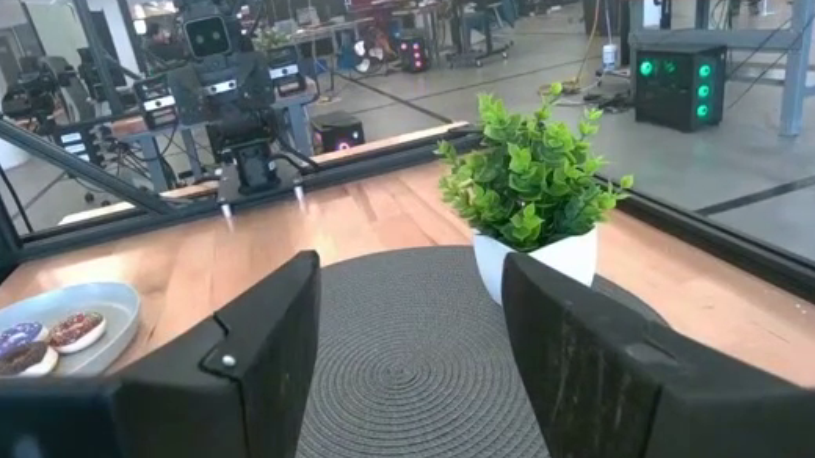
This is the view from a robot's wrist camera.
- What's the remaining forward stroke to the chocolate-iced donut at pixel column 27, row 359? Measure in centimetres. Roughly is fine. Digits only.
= 25
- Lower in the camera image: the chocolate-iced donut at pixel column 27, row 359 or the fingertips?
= the chocolate-iced donut at pixel column 27, row 359
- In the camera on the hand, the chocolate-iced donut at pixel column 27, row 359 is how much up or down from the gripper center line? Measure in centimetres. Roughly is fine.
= down: 21
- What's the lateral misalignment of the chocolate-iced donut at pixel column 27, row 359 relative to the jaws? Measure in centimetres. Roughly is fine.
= left: 29
